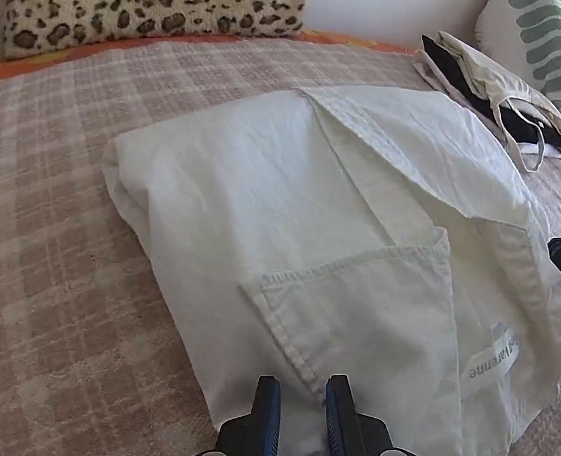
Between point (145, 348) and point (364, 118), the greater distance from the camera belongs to point (364, 118).
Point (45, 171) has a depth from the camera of 18.8 cm.
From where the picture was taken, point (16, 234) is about 15.5 cm away.
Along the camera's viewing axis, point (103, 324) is 13.7 cm out.
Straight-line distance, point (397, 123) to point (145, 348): 17.1 cm.
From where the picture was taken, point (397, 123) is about 19.4 cm away.
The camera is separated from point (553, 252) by 17.7 cm.
